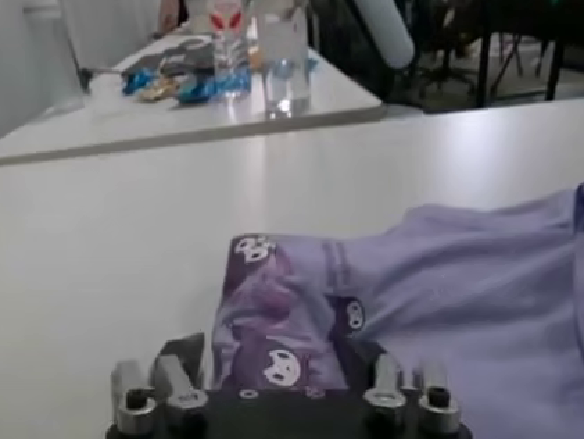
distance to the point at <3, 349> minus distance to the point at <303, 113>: -0.397 m
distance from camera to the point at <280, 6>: 0.610 m
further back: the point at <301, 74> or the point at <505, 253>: the point at <301, 74>
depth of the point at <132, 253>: 0.334 m
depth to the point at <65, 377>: 0.222 m
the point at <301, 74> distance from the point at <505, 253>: 0.437 m
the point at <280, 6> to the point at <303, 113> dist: 0.139 m
